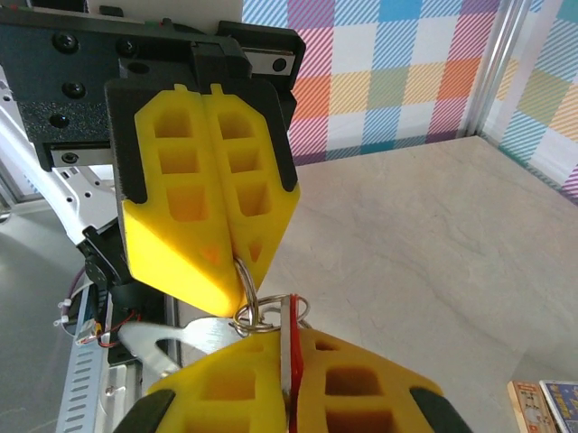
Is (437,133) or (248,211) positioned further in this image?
(437,133)

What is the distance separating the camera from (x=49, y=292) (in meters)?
0.515

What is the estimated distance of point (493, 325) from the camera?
46.0 cm

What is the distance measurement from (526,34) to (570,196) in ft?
1.096

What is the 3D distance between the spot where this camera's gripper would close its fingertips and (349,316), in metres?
0.404

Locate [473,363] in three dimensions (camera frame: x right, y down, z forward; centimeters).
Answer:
(22.7, 17.6, 42.2)

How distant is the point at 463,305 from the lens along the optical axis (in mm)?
484

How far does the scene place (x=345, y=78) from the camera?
71.4 centimetres

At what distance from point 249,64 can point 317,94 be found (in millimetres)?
640

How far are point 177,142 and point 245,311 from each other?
0.050 meters

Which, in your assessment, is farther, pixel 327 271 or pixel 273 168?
pixel 327 271

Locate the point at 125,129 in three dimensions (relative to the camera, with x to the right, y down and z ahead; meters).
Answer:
(-0.041, -0.023, 0.092)

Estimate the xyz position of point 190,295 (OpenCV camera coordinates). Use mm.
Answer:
(-27, 22, 100)

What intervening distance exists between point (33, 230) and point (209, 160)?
664 millimetres

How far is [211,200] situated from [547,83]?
83.2 cm

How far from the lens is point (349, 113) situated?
769 mm

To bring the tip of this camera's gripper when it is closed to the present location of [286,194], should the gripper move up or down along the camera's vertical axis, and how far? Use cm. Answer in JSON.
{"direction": "up", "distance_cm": 4.2}

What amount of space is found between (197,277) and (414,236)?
0.547 m

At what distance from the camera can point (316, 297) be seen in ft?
1.640

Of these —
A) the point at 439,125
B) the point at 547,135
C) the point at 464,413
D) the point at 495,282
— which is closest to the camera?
the point at 464,413

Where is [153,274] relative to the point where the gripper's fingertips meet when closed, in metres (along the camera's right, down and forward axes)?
(-0.039, -0.019, 0.009)

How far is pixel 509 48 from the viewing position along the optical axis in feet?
2.432

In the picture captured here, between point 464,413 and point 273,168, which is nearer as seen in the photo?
point 273,168

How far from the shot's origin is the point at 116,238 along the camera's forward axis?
0.399 meters

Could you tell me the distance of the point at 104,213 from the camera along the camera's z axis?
1.303 feet

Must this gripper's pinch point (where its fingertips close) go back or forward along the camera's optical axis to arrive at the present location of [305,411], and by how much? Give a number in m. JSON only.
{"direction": "back", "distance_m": 0.036}

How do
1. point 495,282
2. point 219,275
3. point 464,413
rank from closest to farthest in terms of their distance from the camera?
point 219,275, point 464,413, point 495,282
